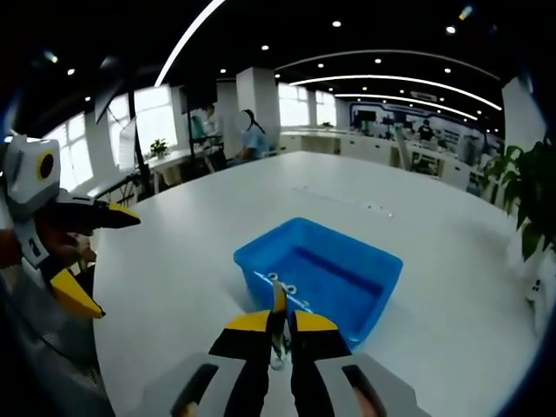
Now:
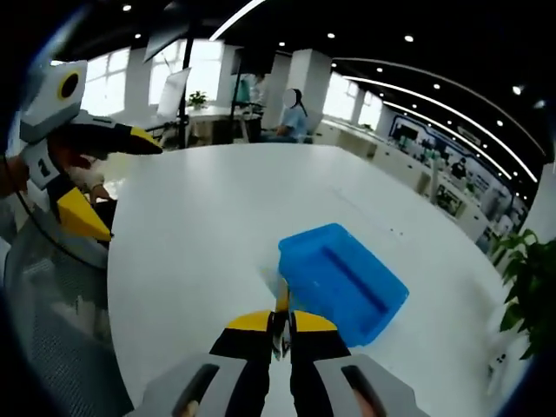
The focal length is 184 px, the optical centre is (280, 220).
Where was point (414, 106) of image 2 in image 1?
[365, 88]
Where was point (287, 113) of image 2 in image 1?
[245, 136]
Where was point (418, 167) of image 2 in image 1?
[385, 144]
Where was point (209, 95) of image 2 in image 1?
[169, 141]
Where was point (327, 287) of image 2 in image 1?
[307, 287]
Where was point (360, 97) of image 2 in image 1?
[311, 99]
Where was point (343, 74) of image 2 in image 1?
[289, 81]
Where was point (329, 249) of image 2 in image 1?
[300, 247]
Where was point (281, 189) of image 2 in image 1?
[244, 206]
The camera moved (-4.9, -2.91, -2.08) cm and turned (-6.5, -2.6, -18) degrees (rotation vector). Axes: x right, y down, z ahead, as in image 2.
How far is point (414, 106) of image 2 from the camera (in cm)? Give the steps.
Match in image 1: (365, 88)
Lens distortion: too large to triangulate
Estimated depth ≈ 361.7 cm
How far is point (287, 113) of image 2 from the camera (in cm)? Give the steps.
Match in image 1: (245, 136)
Lens distortion: too large to triangulate
Estimated depth ≈ 194.3 cm
